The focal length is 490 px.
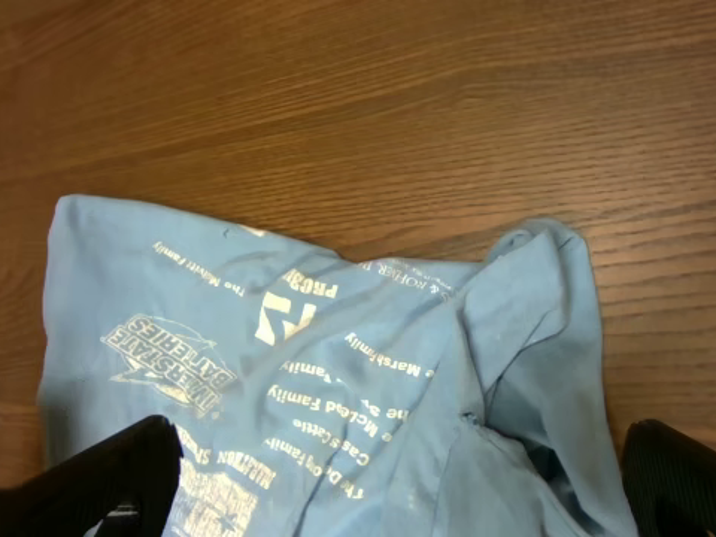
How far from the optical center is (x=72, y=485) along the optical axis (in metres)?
0.069

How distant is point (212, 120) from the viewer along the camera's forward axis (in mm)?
403

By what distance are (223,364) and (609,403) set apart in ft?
0.873

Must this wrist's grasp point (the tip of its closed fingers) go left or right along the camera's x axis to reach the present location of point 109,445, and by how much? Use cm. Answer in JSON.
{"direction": "left", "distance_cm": 4.8}

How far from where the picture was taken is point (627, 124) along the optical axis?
26.9cm

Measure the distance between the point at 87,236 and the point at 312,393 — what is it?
25.2 centimetres

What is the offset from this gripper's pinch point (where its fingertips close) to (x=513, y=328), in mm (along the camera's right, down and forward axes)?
(82, 0, 177)

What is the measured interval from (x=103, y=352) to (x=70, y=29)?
1.044 ft

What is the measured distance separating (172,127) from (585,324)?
358mm

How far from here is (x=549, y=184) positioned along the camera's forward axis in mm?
285

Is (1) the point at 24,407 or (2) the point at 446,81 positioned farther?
(1) the point at 24,407

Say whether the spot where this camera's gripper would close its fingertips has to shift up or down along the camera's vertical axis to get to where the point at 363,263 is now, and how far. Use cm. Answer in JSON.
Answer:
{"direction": "up", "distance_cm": 3.8}

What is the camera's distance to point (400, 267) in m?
0.318

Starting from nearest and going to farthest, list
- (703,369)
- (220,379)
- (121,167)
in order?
(703,369) < (220,379) < (121,167)

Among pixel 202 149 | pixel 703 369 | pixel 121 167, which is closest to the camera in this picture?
pixel 703 369

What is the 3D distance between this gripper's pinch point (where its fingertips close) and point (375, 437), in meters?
0.234

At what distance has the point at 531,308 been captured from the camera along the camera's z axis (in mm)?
268

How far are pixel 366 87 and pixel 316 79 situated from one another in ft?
0.139

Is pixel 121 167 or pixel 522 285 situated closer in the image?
pixel 522 285

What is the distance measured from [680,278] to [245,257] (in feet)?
0.946

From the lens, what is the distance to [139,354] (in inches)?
15.94

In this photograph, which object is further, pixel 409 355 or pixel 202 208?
pixel 202 208

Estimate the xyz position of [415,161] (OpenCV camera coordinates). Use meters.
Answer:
(0.039, -0.072, 0.324)

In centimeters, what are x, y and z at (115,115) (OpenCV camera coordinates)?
(-21.6, -13.7, 45.1)

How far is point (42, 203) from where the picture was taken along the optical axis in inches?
18.92

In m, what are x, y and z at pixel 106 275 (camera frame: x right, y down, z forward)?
(-0.213, 0.006, 0.430)

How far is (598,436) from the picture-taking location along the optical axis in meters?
0.251
